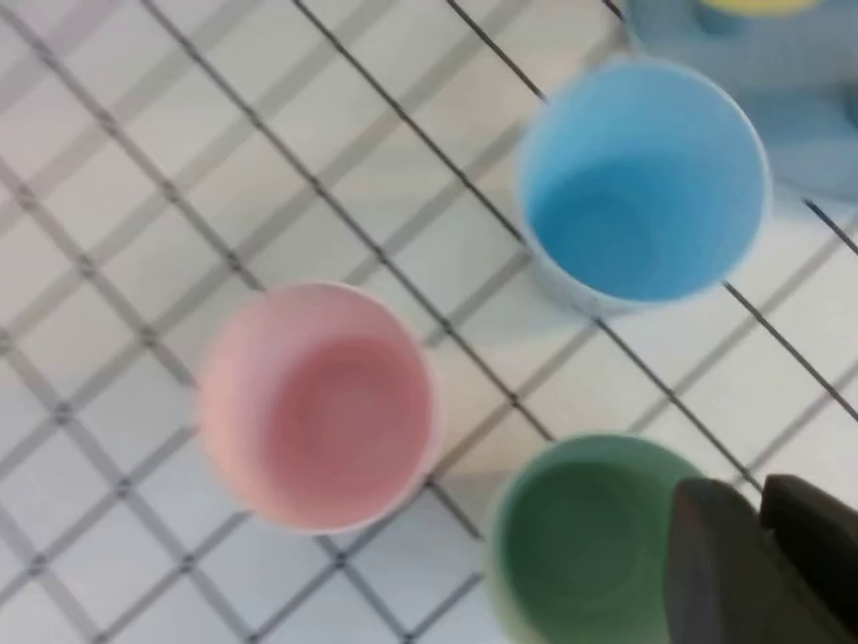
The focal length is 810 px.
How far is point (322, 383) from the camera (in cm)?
33.1
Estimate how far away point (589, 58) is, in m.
0.364
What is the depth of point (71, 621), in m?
0.336
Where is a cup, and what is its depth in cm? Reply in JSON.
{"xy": [319, 409], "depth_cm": 33.3}
